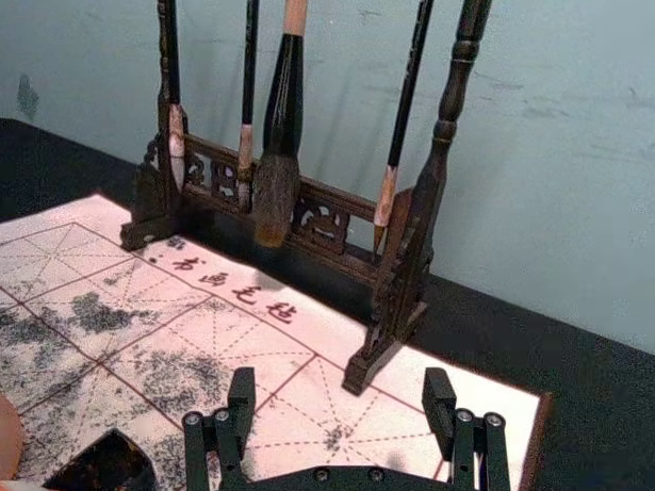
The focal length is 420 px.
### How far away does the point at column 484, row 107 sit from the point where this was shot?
approx. 0.345 m

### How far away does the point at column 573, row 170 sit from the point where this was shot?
approx. 0.328 m

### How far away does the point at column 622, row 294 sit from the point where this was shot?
approx. 0.338 m

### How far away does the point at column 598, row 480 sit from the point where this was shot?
approx. 0.230 m

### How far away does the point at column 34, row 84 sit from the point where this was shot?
approx. 0.662 m

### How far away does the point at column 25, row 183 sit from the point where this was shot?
approx. 0.488 m

